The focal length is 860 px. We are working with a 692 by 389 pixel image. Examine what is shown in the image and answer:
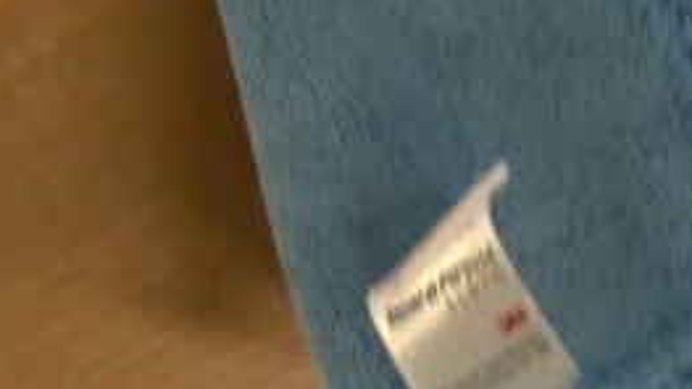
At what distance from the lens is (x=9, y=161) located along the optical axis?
0.145m

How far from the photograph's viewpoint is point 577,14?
112 mm

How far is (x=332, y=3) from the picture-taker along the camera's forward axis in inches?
4.57

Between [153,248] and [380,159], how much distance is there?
0.045 meters

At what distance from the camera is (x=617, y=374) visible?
0.112 m

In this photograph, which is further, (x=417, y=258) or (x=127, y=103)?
(x=127, y=103)

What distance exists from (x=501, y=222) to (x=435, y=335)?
0.057ft

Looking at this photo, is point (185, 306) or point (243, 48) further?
point (185, 306)

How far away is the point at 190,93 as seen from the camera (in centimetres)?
13.5

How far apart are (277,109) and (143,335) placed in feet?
0.161

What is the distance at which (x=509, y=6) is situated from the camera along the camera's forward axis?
0.373ft

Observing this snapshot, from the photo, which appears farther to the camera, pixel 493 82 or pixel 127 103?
pixel 127 103

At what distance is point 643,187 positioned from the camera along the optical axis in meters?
0.111

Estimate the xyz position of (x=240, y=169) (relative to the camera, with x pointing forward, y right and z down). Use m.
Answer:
(0.134, -0.016, -0.004)

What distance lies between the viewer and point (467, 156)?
0.373 ft

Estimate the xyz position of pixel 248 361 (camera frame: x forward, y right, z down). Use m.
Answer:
(0.139, -0.016, 0.027)

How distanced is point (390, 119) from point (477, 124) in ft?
0.038

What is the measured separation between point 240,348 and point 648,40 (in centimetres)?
7.8

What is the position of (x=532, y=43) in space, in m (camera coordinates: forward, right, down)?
(0.113, 0.025, -0.020)

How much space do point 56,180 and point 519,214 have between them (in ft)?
0.251

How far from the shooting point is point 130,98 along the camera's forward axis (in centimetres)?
13.8
